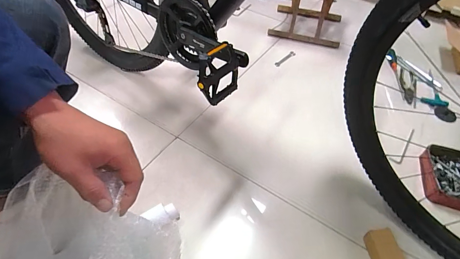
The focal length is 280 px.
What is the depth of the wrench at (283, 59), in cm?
112.2
